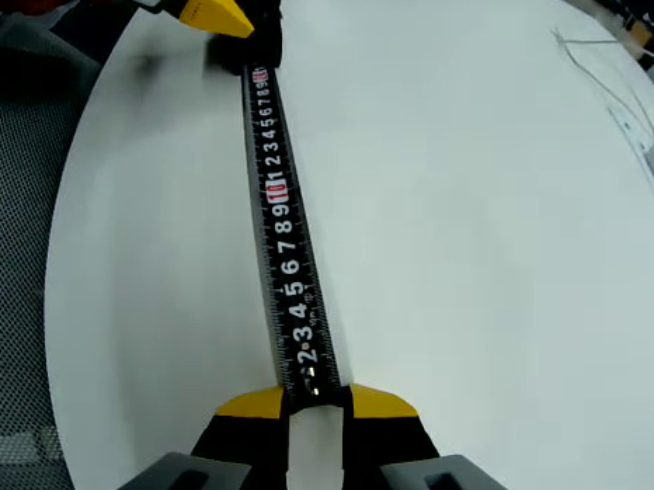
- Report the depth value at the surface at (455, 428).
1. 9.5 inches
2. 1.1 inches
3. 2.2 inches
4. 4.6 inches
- 4
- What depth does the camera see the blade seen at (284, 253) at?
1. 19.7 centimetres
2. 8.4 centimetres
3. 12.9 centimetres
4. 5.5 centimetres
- 3
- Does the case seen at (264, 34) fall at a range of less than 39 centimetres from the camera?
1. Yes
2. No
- 1
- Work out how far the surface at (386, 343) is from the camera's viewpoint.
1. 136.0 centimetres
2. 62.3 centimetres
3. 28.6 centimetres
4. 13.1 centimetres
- 4
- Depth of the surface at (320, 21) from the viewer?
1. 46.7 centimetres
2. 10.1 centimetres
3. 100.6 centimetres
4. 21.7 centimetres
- 4
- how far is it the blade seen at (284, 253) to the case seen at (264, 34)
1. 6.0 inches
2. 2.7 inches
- 1
